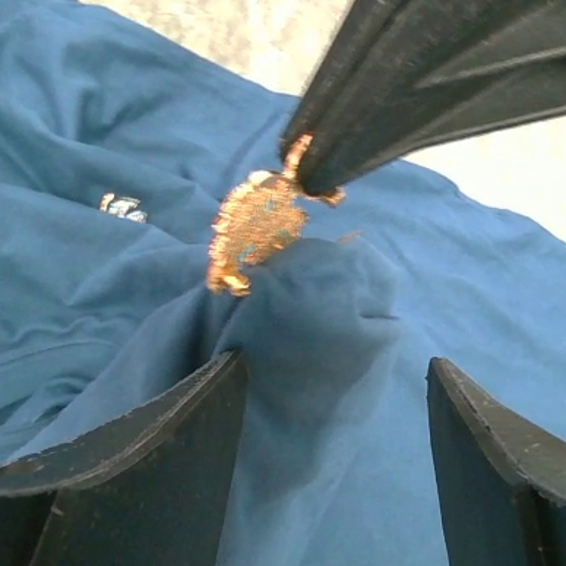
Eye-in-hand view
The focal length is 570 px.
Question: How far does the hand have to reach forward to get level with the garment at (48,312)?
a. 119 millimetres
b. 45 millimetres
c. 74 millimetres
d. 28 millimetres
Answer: c

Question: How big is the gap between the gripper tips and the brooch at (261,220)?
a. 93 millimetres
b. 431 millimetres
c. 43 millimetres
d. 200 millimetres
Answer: c

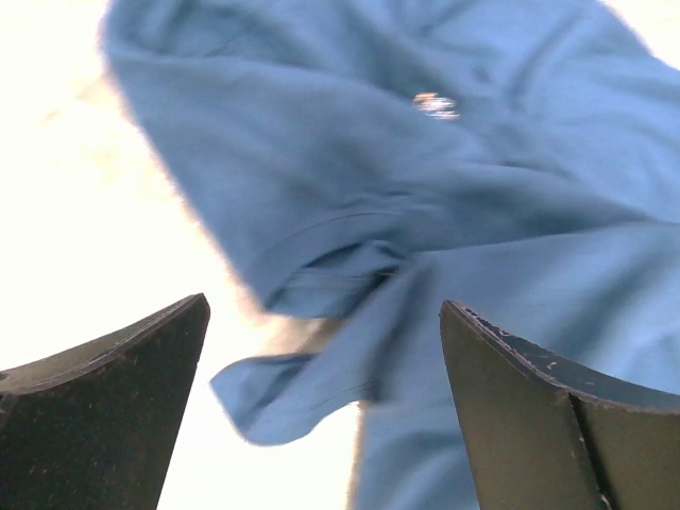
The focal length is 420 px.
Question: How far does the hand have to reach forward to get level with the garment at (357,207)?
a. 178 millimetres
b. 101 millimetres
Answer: b

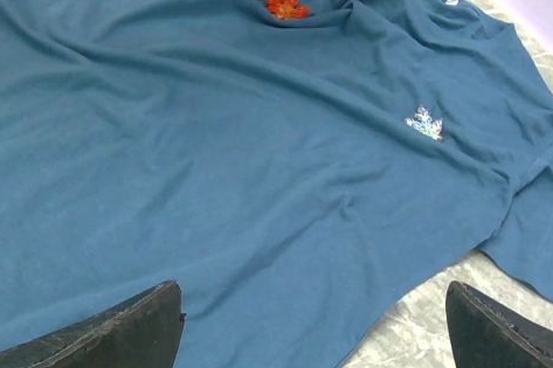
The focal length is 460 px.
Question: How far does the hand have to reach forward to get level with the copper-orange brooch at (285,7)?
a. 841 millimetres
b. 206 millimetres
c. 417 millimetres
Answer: c

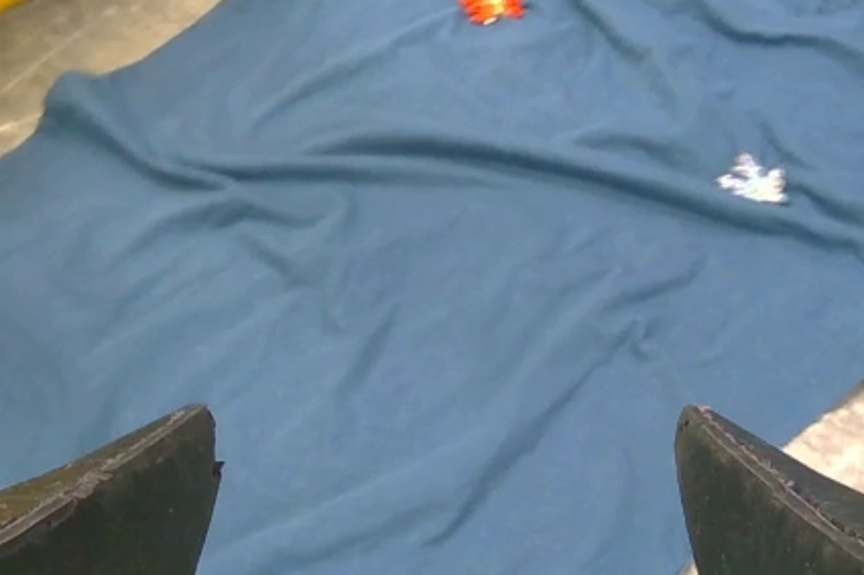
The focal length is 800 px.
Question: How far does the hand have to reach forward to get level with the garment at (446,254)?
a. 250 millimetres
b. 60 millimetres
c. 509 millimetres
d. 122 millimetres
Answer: a

